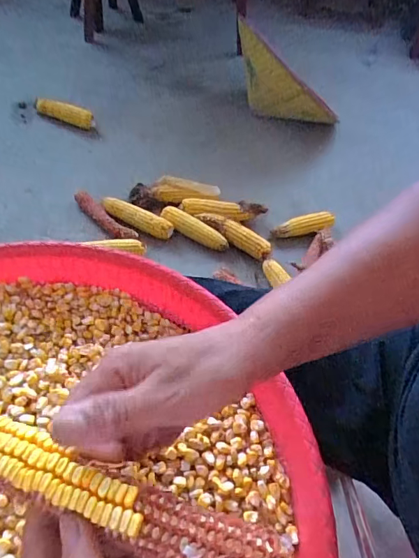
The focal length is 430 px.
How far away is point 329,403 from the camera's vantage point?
43.1cm

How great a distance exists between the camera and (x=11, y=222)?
3.597 feet

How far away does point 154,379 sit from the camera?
23.3 centimetres

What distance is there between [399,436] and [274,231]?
2.398 feet

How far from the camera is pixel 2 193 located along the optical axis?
1155 mm

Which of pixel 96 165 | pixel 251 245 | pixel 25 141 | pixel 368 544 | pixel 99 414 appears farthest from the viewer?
pixel 96 165

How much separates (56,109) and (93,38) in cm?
48.8

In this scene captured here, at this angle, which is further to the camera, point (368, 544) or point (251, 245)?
point (251, 245)

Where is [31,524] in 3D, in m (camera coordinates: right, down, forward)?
(-0.095, 0.131, 0.232)

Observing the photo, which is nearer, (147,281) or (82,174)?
(147,281)

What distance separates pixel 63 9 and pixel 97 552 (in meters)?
1.771

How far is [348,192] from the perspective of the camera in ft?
5.497

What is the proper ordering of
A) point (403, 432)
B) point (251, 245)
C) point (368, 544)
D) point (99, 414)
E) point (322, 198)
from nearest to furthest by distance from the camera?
point (99, 414), point (403, 432), point (368, 544), point (251, 245), point (322, 198)

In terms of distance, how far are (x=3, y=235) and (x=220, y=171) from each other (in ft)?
2.453

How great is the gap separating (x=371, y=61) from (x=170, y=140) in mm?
1183

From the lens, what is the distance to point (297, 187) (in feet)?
5.322

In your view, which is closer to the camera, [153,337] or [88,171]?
[153,337]

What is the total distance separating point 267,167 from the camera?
1558 mm

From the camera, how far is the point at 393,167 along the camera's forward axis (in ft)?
5.733

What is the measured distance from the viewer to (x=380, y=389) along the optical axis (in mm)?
419

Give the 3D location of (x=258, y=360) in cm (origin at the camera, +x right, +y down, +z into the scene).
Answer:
(2.9, 4.7, 25.3)

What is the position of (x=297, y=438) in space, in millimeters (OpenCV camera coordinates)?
(68, 123, 336)

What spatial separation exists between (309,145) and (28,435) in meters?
1.468
